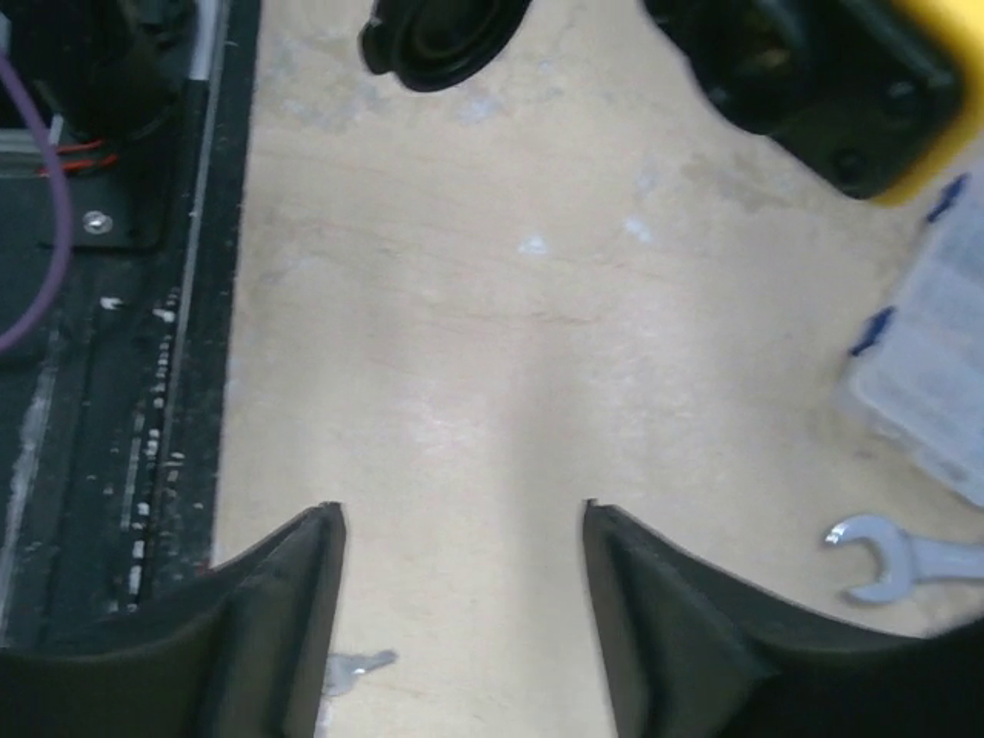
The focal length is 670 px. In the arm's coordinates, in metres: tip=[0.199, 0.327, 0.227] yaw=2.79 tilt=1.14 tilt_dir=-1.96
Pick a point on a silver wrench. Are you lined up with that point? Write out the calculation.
Silver wrench: at (915, 560)
Spot straight below the gripper: (427, 610)
Offset right in the picture ≈ 0.269 m
Offset up in the picture ≈ 0.025 m
Picture right, in the arm's axes = (cos(yaw), sin(yaw)) = (cos(2.79), sin(2.79)) = (-0.939, 0.344)
Picture up, in the arm's axes = (-sin(yaw), cos(yaw)) = (-0.344, -0.939)
Move = offset right * picture right + offset up * picture up = 0.269 * (-0.939, 0.344) + 0.025 * (-0.344, -0.939) = (-0.261, 0.069) m
New position = tip + move = (0.199, 0.327) + (-0.261, 0.069) = (-0.062, 0.396) m
Length of the move = sqrt((-0.261)^2 + 0.069^2) = 0.270 m
Lined up (within 0.02 m)? 0.270 >= 0.02, so no
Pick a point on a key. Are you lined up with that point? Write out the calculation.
Key: at (345, 664)
Spot straight below the gripper: (427, 610)
Offset right in the picture ≈ -0.041 m
Offset up in the picture ≈ -0.026 m
Picture right, in the arm's axes = (cos(yaw), sin(yaw)) = (cos(2.79), sin(2.79)) = (-0.939, 0.344)
Picture up, in the arm's axes = (-sin(yaw), cos(yaw)) = (-0.344, -0.939)
Move = offset right * picture right + offset up * picture up = -0.041 * (-0.939, 0.344) + (-0.026) * (-0.344, -0.939) = (0.047, 0.010) m
New position = tip + move = (0.199, 0.327) + (0.047, 0.010) = (0.246, 0.337) m
Length of the move = sqrt(0.047^2 + 0.010^2) = 0.048 m
Lined up (within 0.02 m)? 0.048 >= 0.02, so no
